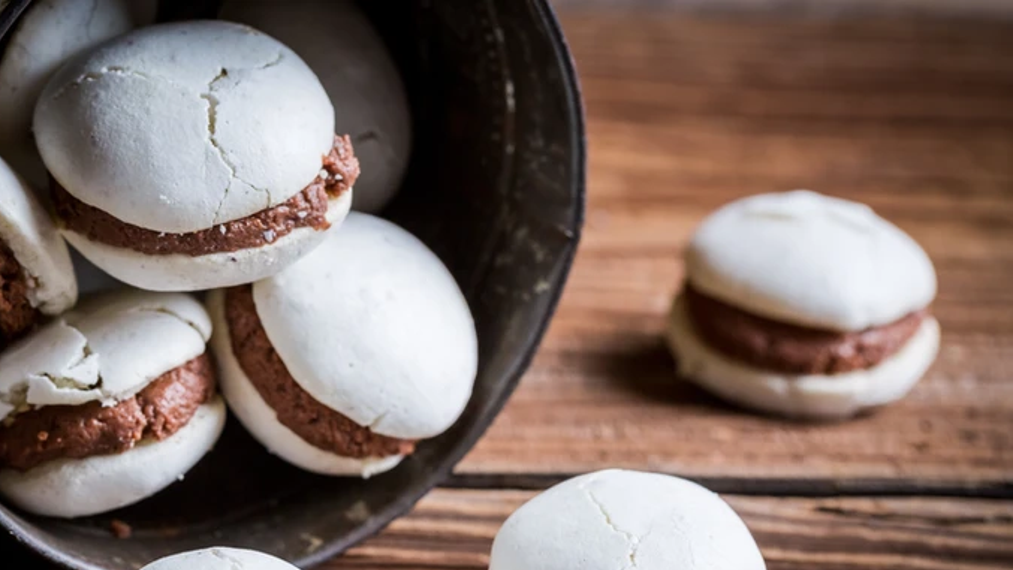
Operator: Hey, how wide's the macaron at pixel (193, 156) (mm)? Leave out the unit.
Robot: 45
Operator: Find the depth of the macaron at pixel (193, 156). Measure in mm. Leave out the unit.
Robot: 298
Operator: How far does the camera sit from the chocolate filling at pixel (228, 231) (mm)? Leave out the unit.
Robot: 304
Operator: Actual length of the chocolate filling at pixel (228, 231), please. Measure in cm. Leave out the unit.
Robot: 4.0
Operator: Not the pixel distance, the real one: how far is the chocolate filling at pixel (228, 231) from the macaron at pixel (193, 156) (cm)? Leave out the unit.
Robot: 1.3
